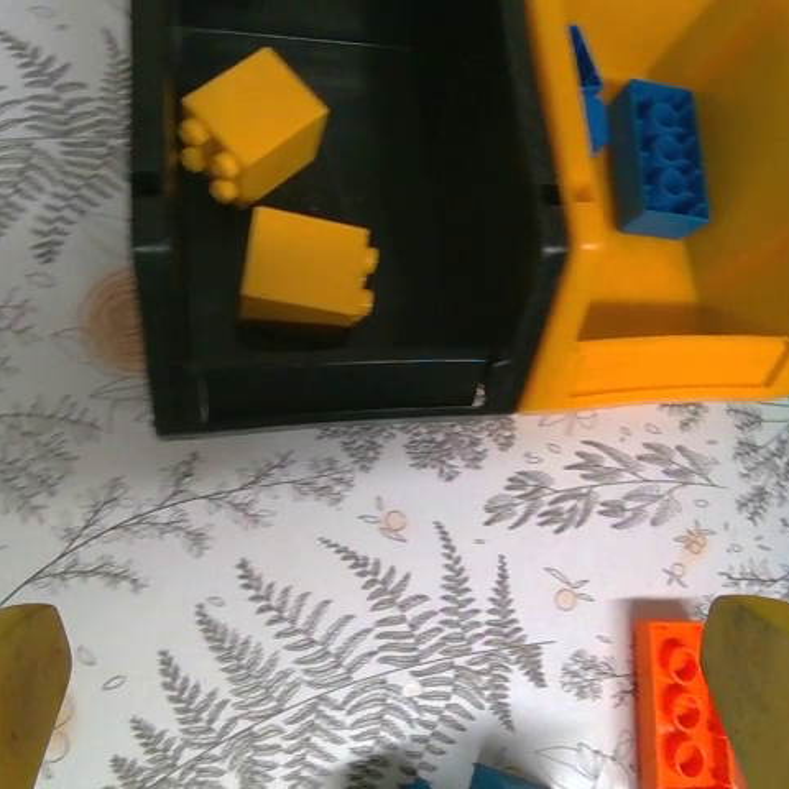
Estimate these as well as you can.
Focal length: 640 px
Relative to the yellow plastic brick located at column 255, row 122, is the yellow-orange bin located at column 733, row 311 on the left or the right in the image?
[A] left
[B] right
B
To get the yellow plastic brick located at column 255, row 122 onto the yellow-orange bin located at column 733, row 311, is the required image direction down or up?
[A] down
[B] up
A
